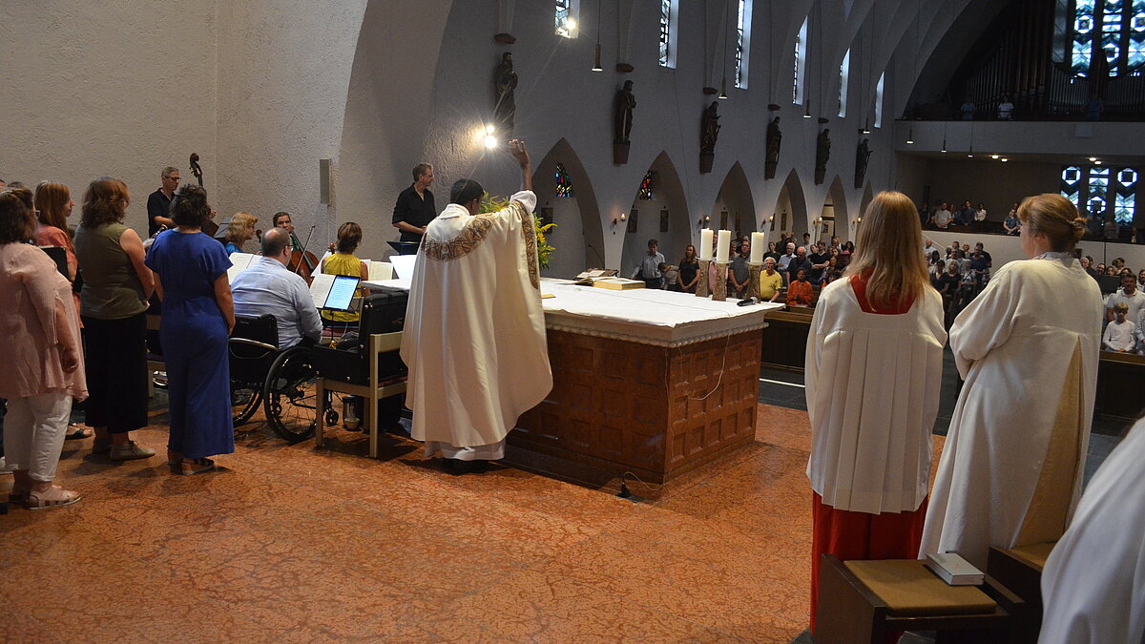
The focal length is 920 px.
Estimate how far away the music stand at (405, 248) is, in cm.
857.0
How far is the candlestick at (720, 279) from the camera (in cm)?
579.3
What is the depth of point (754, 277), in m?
5.605
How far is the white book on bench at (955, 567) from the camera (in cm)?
277.3
